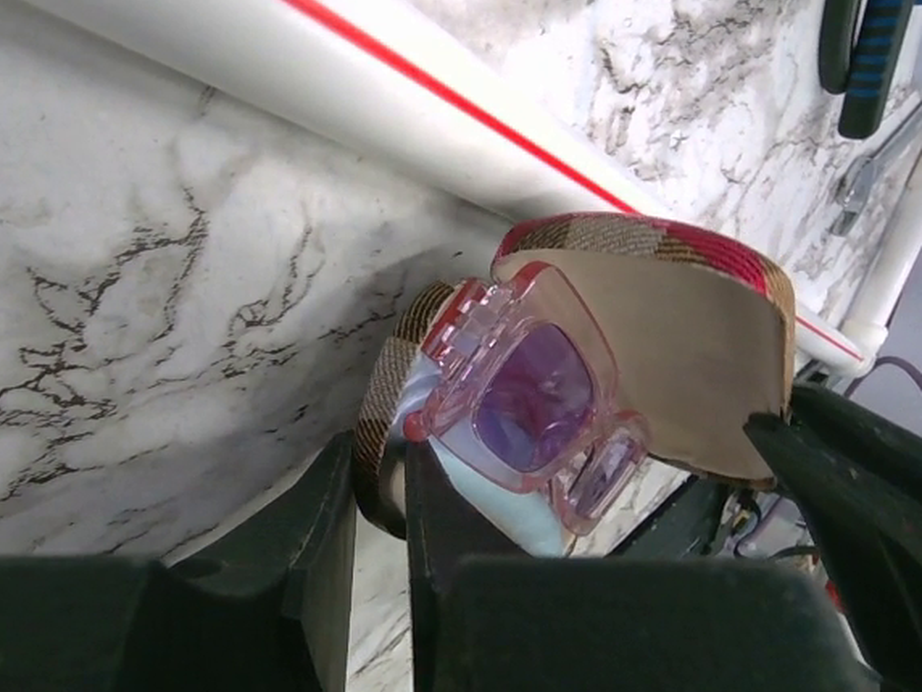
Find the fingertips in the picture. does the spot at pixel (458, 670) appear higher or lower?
lower
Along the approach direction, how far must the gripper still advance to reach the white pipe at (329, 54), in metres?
approx. 0.010 m
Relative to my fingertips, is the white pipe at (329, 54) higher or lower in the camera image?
higher
